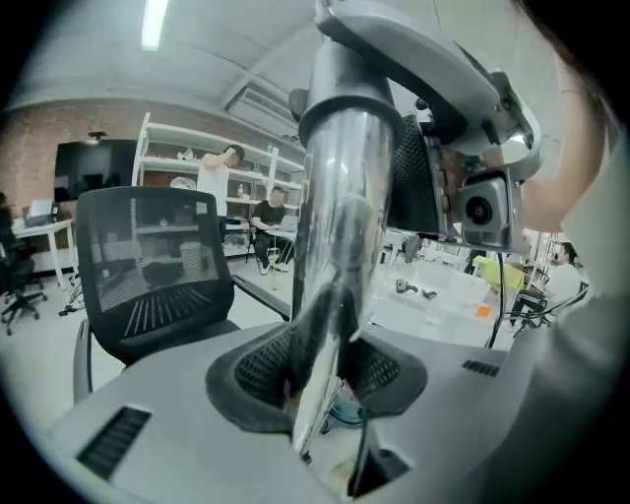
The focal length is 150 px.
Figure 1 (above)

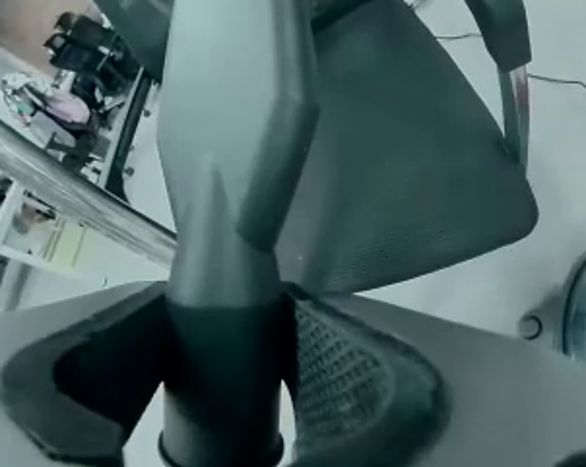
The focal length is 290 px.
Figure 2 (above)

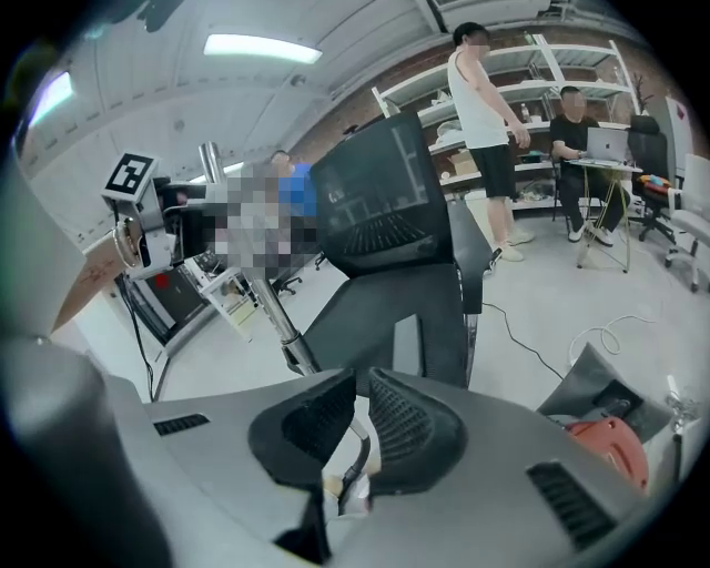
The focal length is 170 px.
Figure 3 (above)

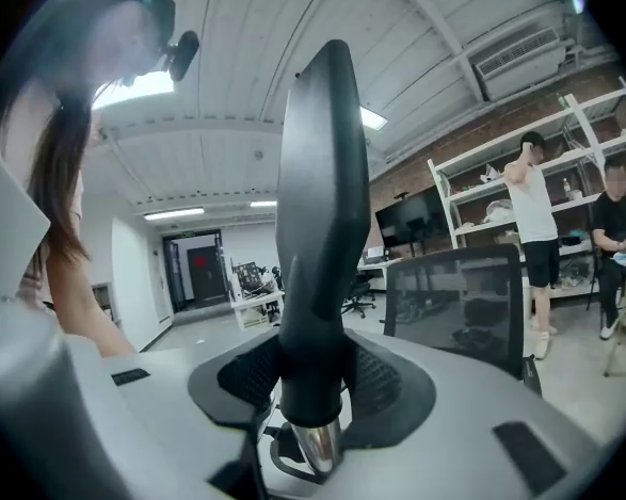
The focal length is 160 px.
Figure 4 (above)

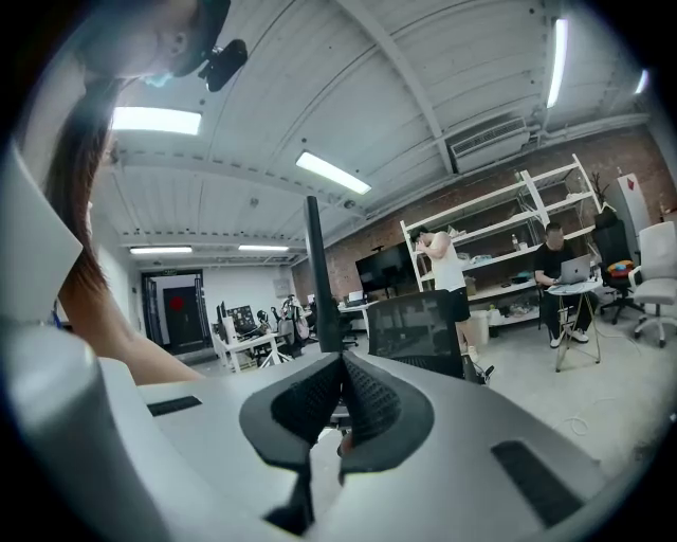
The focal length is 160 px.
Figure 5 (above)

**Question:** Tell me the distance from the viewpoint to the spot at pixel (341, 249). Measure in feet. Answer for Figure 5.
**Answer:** 14.4

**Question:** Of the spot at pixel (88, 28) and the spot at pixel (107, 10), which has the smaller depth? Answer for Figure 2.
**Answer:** spot at pixel (107, 10)

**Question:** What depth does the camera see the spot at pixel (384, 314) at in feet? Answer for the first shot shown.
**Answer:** 4.4

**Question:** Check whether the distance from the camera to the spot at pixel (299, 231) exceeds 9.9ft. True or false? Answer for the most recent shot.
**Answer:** True

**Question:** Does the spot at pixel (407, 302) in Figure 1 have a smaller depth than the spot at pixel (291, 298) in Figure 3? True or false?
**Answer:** True

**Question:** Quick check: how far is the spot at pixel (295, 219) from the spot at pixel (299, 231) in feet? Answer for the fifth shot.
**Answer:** 2.2

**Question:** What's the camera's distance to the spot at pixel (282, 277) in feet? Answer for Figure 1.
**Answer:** 7.2

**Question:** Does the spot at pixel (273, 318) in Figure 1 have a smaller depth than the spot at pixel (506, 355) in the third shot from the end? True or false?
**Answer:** False

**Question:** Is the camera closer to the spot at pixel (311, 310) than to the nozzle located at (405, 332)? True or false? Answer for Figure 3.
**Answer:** False

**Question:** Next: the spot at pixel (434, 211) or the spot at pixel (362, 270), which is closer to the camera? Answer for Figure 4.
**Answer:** spot at pixel (434, 211)

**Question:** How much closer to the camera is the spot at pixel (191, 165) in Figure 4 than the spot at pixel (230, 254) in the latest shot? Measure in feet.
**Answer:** 6.2

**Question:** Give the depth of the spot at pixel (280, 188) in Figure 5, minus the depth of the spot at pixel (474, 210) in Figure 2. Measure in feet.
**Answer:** 6.0

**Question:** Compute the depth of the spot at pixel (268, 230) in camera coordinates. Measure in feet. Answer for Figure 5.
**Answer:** 12.0

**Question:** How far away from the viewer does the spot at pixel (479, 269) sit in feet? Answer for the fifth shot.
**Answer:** 7.3

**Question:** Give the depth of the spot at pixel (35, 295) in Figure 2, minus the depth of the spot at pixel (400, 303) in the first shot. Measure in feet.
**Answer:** 5.3

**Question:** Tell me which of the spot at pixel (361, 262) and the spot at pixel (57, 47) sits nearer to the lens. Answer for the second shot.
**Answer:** spot at pixel (361, 262)

